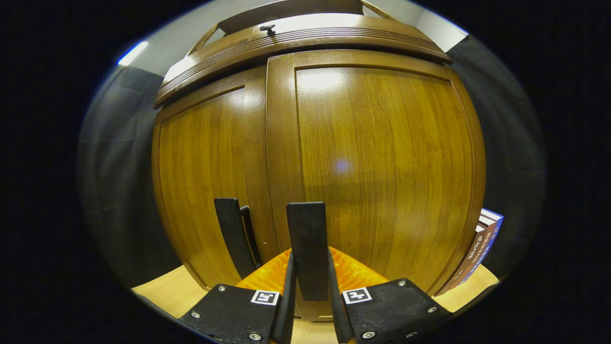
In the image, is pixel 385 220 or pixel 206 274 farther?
pixel 206 274

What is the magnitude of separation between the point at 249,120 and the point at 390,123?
0.158 metres

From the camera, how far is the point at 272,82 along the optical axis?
0.526 feet

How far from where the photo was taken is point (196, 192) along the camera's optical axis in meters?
0.187

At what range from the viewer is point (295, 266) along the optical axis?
0.111 meters

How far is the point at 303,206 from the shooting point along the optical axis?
0.116 metres

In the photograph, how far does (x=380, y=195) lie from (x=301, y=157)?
9.5 cm

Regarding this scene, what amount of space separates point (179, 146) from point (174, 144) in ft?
0.074

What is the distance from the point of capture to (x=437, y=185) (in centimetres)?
14.1

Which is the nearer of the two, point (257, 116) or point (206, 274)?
point (257, 116)

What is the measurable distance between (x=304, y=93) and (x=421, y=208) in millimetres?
203

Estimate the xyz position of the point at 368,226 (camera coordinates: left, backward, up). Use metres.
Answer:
(-0.070, -0.156, -0.068)

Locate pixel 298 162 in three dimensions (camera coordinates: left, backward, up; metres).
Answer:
(0.007, -0.159, 0.011)

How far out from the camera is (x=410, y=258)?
150 millimetres

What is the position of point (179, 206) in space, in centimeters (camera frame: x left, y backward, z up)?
(20.7, -19.5, -6.4)

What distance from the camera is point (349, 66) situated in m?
0.147

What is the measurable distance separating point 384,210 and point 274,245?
0.132 m

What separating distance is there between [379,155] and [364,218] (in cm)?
7.7

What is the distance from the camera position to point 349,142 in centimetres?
15.4

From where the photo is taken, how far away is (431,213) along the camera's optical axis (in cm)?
14.3

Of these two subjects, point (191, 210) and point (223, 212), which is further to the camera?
point (191, 210)
